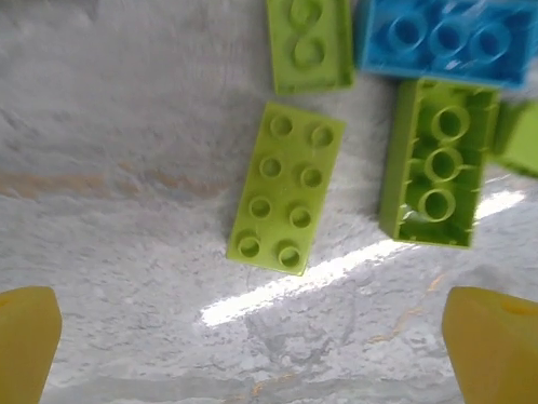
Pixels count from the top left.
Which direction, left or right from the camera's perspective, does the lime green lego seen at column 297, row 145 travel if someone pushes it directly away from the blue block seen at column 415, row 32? Left.
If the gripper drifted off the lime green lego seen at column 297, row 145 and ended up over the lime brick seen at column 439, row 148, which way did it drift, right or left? Right.
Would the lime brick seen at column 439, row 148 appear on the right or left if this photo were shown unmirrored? Right.
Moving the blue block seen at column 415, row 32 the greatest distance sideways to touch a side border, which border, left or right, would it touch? Left.
